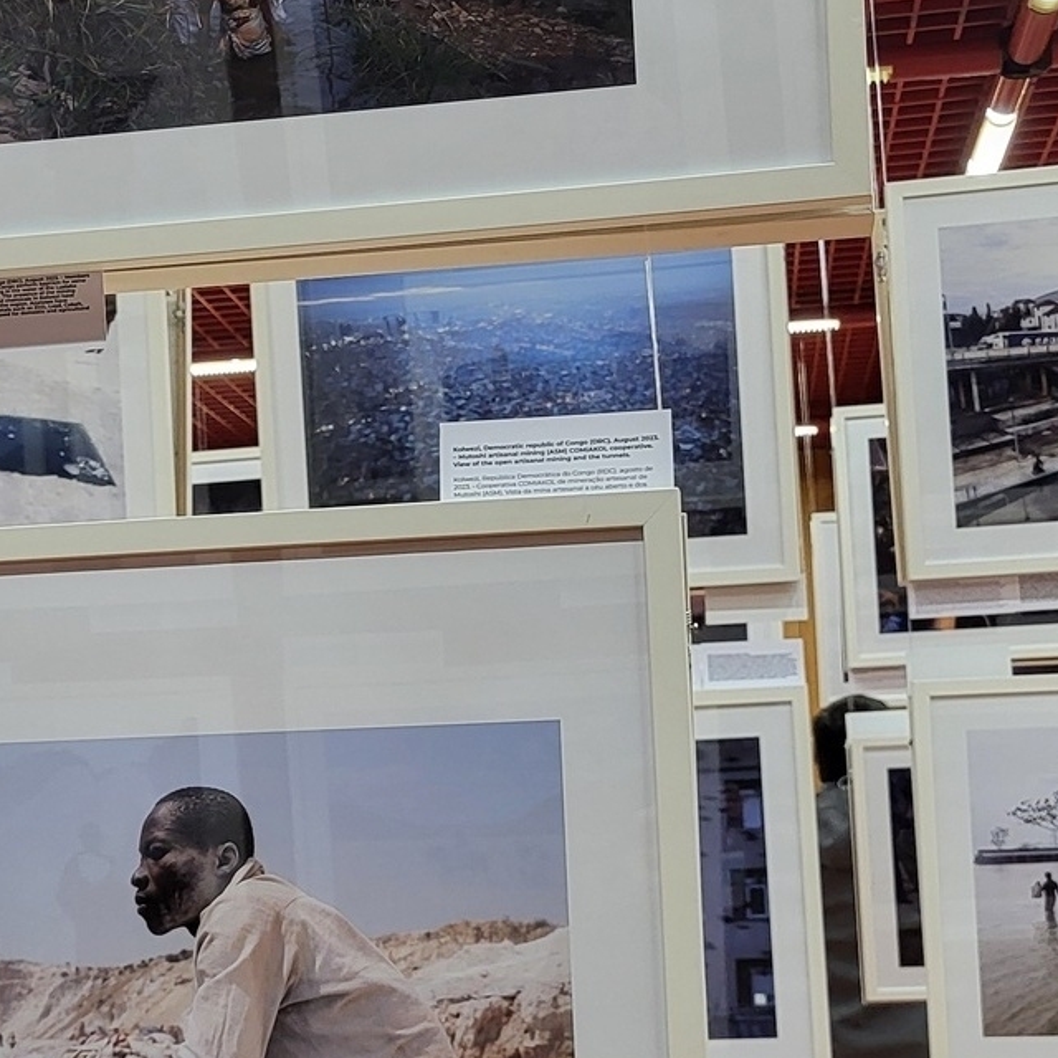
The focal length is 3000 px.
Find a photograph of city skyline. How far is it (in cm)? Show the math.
Location: (526, 371)
Endpoints: (300, 371), (734, 366)
Size in the image = sqrt((734 - 300)**2 + (371 - 366)**2) = 434 px
True size ~ 46.5 cm
Depth = focal length * true size / size in the image = 3000 * 46.5 / 434 = 321.4 cm
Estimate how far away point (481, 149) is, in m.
1.925
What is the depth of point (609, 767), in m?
1.945
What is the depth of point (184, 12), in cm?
195.8
